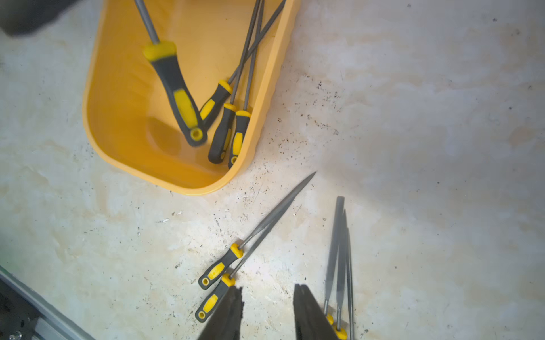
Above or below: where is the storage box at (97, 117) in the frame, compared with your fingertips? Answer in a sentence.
The storage box at (97, 117) appears above the fingertips in the frame.
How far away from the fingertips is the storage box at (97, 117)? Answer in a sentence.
The gap from the gripper tips to the storage box at (97, 117) is around 0.221 m.
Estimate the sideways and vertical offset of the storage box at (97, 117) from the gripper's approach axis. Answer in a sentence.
The alignment correction needed for the storage box at (97, 117) in gripper coordinates is 0.171 m left and 0.053 m up.
